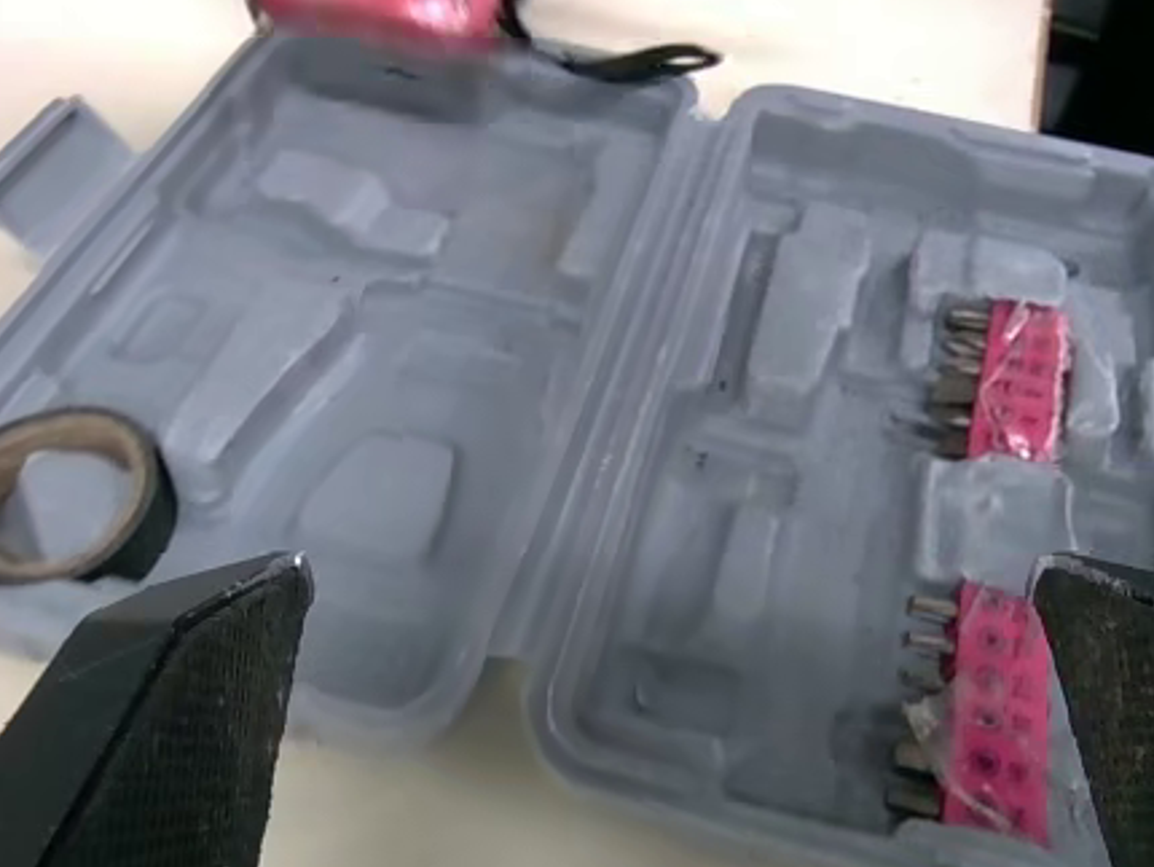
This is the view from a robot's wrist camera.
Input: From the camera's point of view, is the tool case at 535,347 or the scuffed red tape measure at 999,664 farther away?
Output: The tool case.
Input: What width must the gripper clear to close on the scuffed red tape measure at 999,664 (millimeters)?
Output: 17 mm.
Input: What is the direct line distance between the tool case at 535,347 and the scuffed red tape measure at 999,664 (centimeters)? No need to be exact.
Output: 11 cm.
